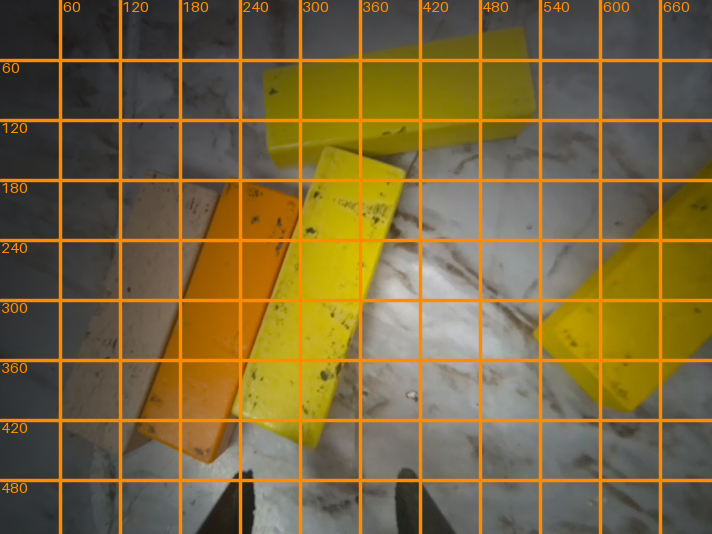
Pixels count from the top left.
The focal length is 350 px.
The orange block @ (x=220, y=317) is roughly twenty-nine millimetres across.
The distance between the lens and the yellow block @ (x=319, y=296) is one hundred fifteen millimetres.
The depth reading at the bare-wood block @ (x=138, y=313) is one hundred twenty-two millimetres.
